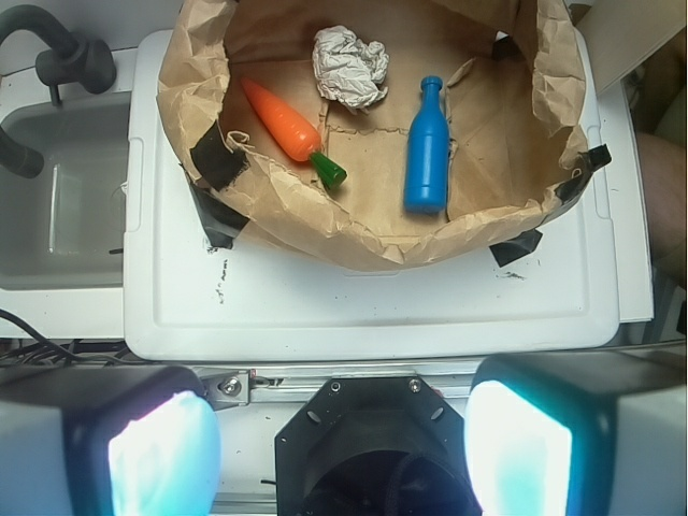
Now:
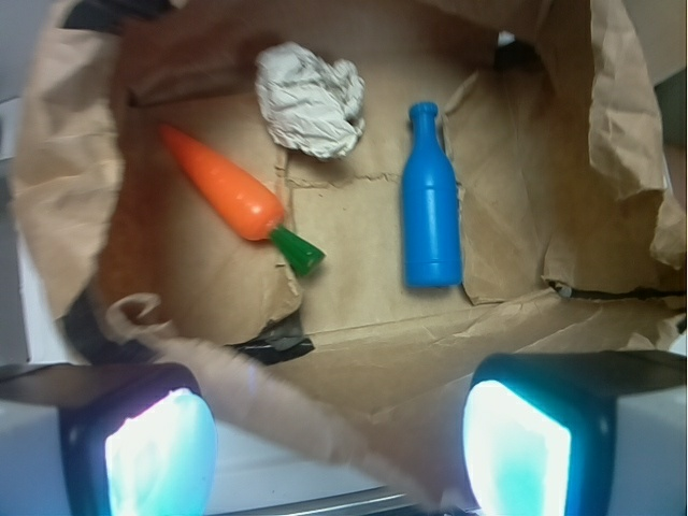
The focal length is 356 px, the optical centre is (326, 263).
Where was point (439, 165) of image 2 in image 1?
[437, 120]
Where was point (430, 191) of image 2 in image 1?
[428, 137]
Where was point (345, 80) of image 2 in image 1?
[375, 55]
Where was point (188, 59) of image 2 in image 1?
[267, 32]
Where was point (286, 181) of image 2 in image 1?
[325, 125]
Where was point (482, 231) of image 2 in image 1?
[468, 177]
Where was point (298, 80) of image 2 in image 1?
[342, 51]
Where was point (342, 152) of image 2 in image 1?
[367, 103]
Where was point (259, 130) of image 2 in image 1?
[311, 88]
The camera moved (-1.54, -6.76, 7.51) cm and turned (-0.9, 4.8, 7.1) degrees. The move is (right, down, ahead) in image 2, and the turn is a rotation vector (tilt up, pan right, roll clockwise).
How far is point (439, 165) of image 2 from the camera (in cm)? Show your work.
In image 1: (437, 120)
Lens distortion: small
Without the rotation = (437, 120) rotated by (0.9, -4.8, -7.1) degrees = (387, 106)
Parallax in y = 106 - 165 = -59 px
Pixels from centre = 106 - 263 = -157 px
Depth = (focal length * move down - pixels from centre * move ahead) / parallax = (356 * (-6.76) - (-157) * 7.51) / (-59) = (-2406.56 - (-1179.07)) / (-59) = -1227.49 / (-59) = 20.8 cm
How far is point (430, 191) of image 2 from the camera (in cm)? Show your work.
In image 1: (428, 137)
Lens distortion: small
Without the rotation = (428, 137) rotated by (0.9, -4.8, -7.1) degrees = (381, 123)
Parallax in y = 123 - 191 = -68 px
Pixels from centre = 123 - 263 = -140 px
Depth = (focal length * move down - pixels from centre * move ahead) / parallax = (356 * (-6.76) - (-140) * 7.51) / (-68) = (-2406.56 - (-1051.4)) / (-68) = -1355.16 / (-68) = 19.9 cm
